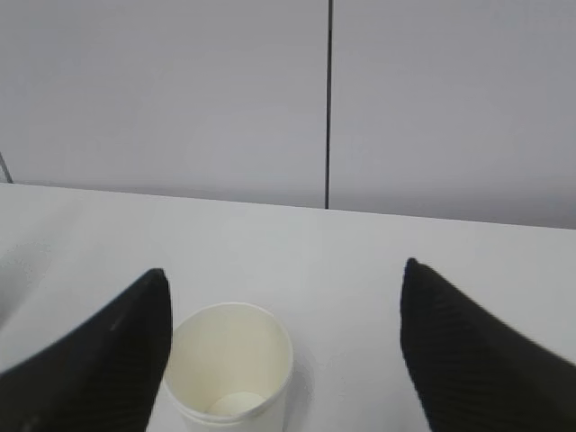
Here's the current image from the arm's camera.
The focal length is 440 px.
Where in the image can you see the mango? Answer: no mango in this image
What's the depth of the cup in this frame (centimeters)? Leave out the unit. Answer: 28.2
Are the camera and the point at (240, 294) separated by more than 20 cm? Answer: yes
